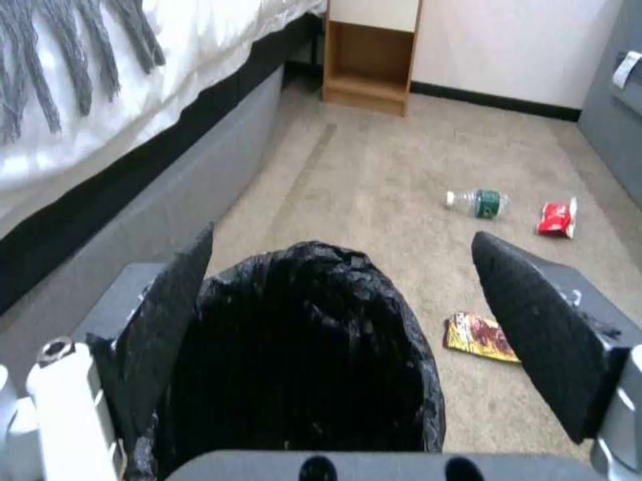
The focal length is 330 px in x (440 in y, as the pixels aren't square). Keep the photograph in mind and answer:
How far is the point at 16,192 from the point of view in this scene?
338mm

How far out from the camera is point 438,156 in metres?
1.256

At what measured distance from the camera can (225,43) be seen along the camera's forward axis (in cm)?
68.1

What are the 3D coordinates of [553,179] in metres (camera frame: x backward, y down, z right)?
(-1.194, -0.165, 0.860)

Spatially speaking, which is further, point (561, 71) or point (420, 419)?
point (561, 71)

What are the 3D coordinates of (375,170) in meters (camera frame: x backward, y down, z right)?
(-1.149, -0.182, 0.193)

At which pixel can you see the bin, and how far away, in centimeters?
[300,347], 41.5 centimeters

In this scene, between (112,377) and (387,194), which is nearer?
(112,377)

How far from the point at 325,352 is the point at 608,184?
4.400 feet

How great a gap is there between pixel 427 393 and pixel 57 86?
45.6 centimetres

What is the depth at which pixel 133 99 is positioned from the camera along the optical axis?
1.568ft

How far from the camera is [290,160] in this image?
3.766 feet

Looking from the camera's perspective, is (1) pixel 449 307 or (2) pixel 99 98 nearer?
(2) pixel 99 98

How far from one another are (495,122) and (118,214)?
5.230 feet

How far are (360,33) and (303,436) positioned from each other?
152.2cm

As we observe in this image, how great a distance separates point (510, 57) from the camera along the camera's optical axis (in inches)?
61.70

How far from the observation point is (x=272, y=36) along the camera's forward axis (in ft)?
3.465

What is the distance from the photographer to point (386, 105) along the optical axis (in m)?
1.513
